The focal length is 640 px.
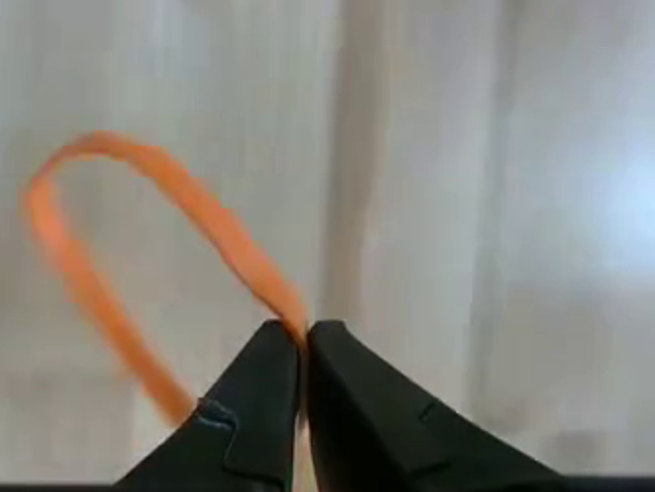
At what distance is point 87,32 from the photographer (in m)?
0.13

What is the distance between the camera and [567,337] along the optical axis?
18.0cm

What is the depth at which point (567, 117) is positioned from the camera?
174 mm

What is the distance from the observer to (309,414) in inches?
3.73

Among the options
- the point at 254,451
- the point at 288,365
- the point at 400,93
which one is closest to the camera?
the point at 254,451

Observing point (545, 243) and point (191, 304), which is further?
point (545, 243)

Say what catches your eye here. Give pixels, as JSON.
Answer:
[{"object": "orange rubber band", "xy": [193, 201]}]

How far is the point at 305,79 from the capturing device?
0.491 feet

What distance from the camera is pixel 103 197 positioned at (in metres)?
0.14

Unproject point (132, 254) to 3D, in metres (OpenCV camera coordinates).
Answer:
(-0.044, 0.002, 0.140)

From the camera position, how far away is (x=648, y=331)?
18.9 centimetres

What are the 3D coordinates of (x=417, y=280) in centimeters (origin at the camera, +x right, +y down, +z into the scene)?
(2.2, 0.9, 16.4)

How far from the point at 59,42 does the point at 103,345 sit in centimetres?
6.7

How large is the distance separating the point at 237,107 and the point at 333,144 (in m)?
0.03

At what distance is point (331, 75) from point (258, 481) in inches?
4.39

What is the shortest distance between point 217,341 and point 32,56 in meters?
0.07

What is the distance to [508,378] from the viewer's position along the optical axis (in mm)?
176
